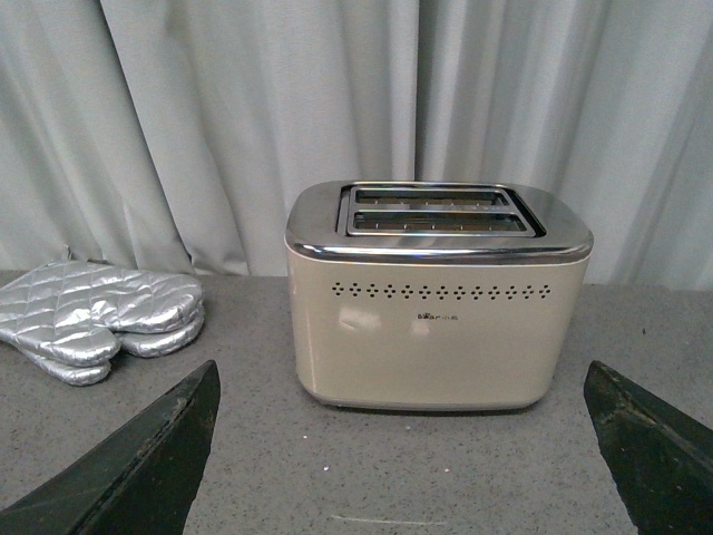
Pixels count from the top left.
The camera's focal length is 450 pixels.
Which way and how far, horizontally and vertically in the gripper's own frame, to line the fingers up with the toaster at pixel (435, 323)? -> right by 0.055 meters, down by 0.147 meters
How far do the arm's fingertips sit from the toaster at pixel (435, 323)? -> 0.268 meters
